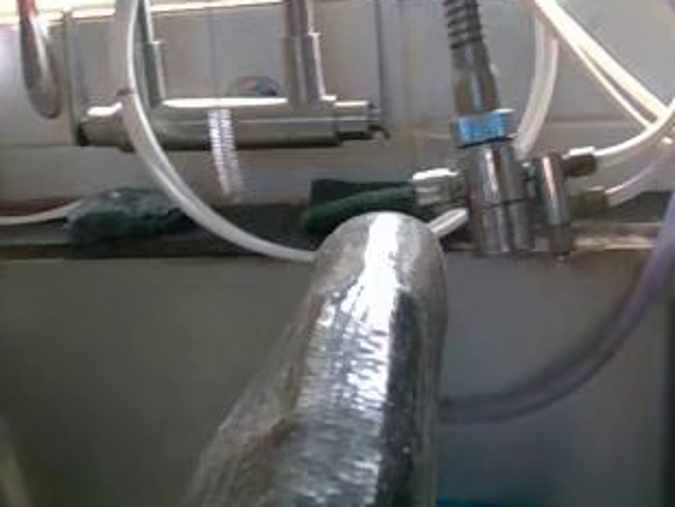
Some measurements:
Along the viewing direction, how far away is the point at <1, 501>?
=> 56.9 cm.
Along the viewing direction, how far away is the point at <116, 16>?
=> 50.0 cm.
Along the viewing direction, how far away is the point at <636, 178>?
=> 32.3 cm.
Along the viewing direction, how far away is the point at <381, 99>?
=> 50.0 cm.
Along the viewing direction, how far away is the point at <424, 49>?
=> 50.3 cm.
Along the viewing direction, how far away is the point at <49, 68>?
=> 58.5 cm.
